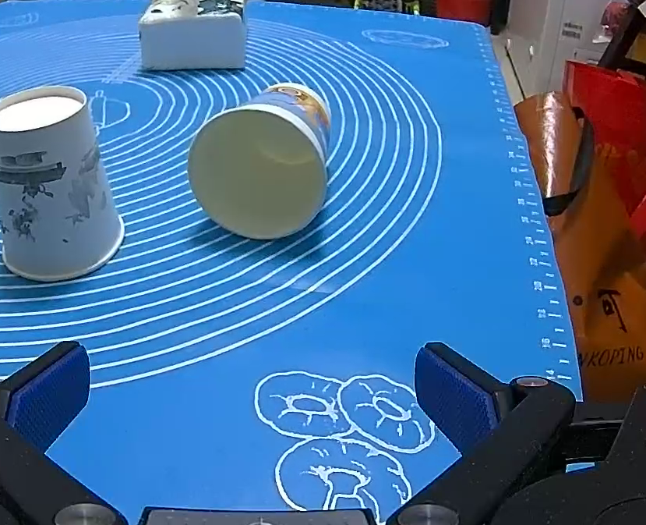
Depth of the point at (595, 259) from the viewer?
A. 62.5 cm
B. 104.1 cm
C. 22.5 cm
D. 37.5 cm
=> A.
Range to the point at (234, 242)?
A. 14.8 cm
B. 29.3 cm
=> B.
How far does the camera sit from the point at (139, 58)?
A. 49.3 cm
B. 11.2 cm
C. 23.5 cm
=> A.
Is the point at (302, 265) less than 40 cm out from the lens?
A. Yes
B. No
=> A.
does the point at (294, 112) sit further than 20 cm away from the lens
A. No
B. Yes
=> B.
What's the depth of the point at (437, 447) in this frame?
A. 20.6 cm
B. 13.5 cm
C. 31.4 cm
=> A.
